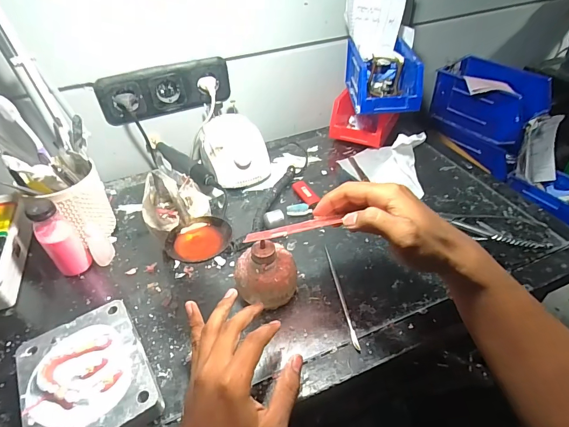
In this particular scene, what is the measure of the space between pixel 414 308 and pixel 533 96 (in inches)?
24.42

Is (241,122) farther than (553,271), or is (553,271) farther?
(241,122)

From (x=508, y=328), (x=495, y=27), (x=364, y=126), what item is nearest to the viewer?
(x=508, y=328)

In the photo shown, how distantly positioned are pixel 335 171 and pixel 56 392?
49.7 centimetres

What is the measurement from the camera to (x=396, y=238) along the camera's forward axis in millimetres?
307

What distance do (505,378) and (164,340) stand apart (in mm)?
355

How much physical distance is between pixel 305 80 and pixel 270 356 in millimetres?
552

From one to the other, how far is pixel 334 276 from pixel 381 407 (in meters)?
0.282

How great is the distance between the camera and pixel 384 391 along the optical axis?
23.44 inches

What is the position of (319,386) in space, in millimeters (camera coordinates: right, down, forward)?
(36, 179, 372)

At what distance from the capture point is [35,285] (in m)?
0.496

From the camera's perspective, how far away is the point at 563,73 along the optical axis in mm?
907

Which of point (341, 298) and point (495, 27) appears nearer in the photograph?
point (341, 298)

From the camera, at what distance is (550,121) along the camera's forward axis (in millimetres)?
721

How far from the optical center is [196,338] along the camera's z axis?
351 millimetres

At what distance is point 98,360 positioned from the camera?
361mm

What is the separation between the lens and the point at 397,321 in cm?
42.4

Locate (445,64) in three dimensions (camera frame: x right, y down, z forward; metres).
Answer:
(0.368, -0.339, 0.813)

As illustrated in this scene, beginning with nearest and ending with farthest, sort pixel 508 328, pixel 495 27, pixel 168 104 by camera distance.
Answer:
pixel 508 328 → pixel 168 104 → pixel 495 27

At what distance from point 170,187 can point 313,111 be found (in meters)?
0.458

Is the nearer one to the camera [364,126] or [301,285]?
[301,285]

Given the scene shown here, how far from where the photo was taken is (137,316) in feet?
1.443

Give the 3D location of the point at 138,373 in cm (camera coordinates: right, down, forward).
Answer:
(-14.2, 15.6, 35.2)
